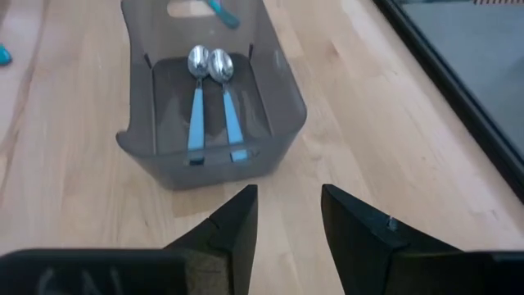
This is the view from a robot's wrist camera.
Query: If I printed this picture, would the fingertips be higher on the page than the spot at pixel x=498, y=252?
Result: Yes.
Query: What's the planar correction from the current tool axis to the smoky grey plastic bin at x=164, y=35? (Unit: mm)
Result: It's 124 mm to the left and 71 mm up in the gripper's frame.
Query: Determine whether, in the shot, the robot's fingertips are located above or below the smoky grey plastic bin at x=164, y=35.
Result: In the shot, the robot's fingertips are below the smoky grey plastic bin at x=164, y=35.
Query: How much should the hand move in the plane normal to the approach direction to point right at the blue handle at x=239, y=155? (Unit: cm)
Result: The alignment correction needed for the blue handle at x=239, y=155 in the tool frame is 2.9 cm to the left and 2.0 cm down.
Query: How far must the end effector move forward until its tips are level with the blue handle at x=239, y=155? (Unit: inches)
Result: Around 3.7 in forward.
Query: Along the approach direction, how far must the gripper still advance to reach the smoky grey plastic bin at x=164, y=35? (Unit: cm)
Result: Roughly 23.3 cm.
